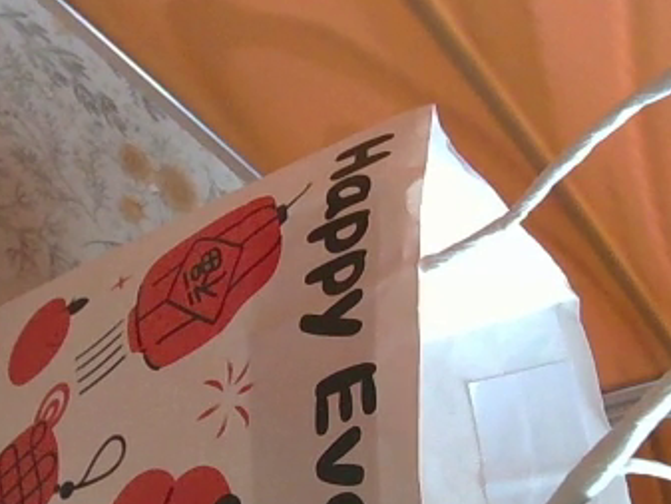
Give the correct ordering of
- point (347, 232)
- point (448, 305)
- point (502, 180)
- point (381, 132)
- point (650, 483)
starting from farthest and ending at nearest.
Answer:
point (650, 483)
point (502, 180)
point (448, 305)
point (381, 132)
point (347, 232)

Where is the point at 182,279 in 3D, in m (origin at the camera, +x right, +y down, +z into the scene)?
(-0.045, 0.008, 0.224)

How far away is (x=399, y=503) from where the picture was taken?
0.475ft

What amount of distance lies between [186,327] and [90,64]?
0.365m

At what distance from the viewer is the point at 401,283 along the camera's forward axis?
0.170 metres

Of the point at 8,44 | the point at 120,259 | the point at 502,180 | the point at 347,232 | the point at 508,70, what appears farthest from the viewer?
the point at 502,180

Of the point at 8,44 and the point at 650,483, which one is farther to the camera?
the point at 650,483

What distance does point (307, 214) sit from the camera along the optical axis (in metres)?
0.203

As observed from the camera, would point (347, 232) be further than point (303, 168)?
No

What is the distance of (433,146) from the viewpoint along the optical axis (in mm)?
202

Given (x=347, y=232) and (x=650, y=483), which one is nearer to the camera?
(x=347, y=232)

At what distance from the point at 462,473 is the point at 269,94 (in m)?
0.421

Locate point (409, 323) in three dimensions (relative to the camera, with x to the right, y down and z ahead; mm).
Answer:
(15, 15, 163)

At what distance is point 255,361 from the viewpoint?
0.188 meters

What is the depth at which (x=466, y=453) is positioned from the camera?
0.910ft

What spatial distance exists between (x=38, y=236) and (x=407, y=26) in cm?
30.9

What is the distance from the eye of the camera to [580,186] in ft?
2.323

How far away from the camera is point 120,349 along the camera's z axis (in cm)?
22.6

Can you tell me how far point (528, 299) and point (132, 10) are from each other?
1.334 ft

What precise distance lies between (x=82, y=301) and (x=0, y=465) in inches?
2.33

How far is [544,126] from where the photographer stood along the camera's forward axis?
657 millimetres

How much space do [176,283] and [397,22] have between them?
1.335 feet

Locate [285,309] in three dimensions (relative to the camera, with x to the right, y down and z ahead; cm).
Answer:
(-1.2, 1.4, 19.0)
